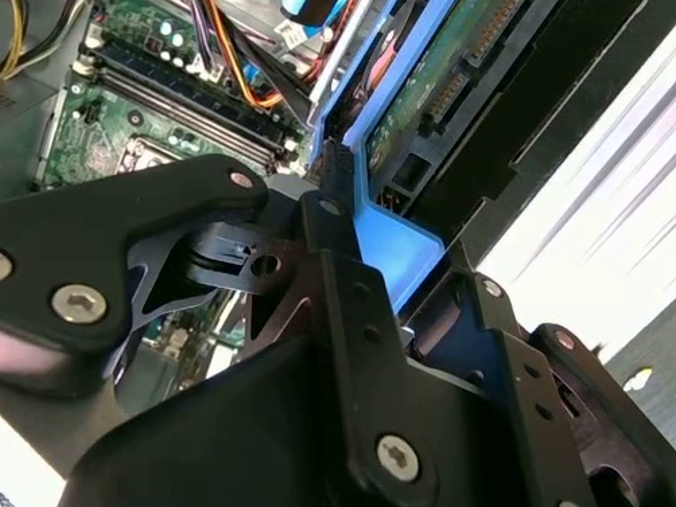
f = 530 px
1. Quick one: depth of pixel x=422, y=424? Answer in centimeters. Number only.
7
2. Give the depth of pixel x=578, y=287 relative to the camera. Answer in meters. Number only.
0.46
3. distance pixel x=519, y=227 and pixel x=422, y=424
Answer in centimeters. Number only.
39
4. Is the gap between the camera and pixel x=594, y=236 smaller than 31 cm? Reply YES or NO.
NO
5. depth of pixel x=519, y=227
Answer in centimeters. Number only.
44
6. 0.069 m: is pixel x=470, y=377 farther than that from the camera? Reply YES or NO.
YES
